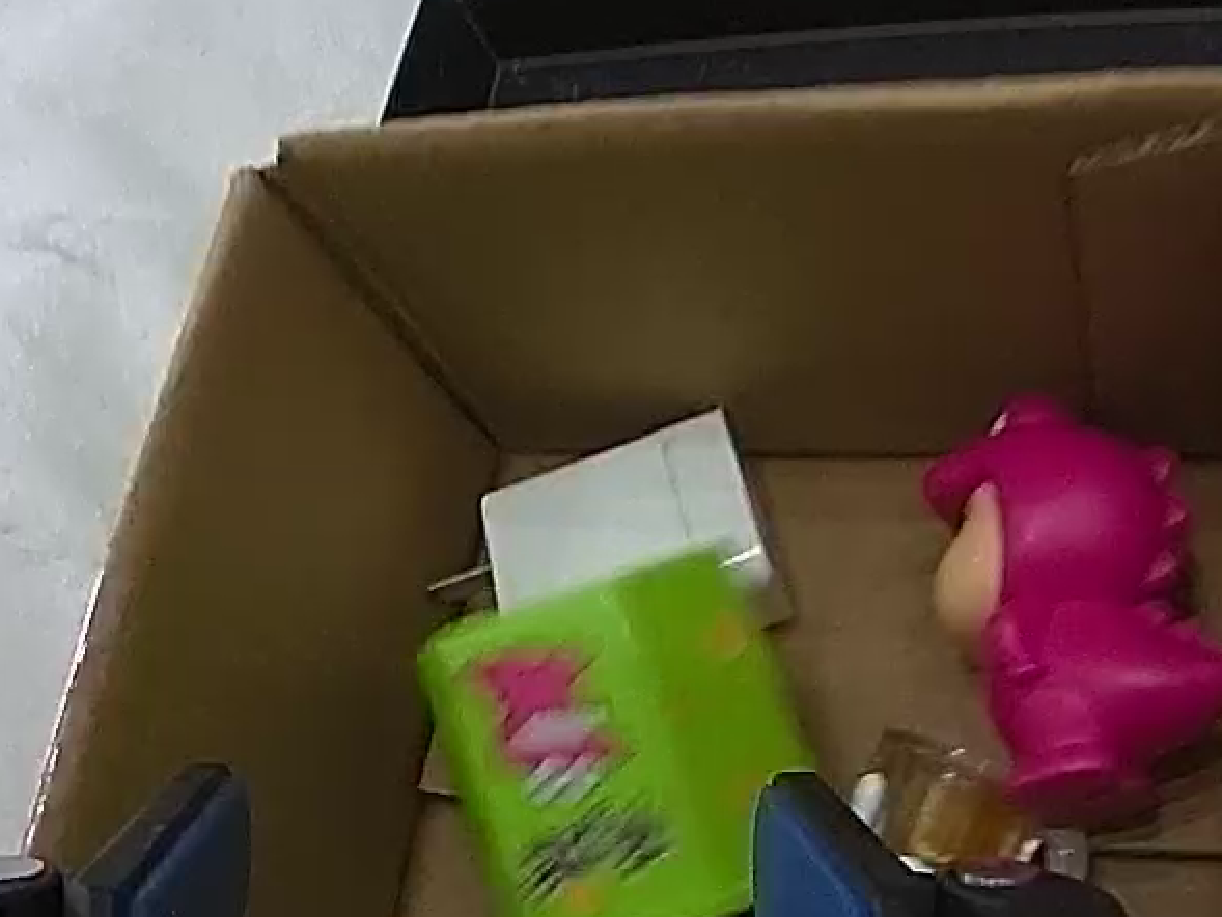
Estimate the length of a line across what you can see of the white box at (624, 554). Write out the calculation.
True size ≈ 4.7 cm
Opposite edges: (494, 598), (756, 511)
Size in pixels = sqrt((756 - 494)^2 + (598 - 511)^2) = 276 px
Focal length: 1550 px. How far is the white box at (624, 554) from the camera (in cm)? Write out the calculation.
Distance = focal length * true size / size in pixels = 1550 * 4.7 / 276 = 26.4 cm
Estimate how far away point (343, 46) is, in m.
0.391
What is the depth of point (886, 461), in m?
0.262
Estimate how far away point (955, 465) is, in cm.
23.3
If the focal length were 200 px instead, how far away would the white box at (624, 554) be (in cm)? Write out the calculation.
Distance = focal length * true size / size in pixels = 200 * 4.7 / 276 = 3.4 cm
